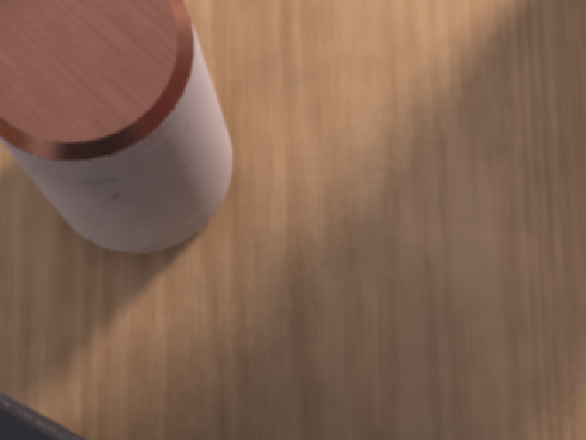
The image puts the can seen at (102,95) at a depth of 0.416 metres.
Of the point at (268,17) and the point at (172,24), the camera is farther from the point at (268,17).
The camera is separated from the point at (569,349) by 0.512 metres.
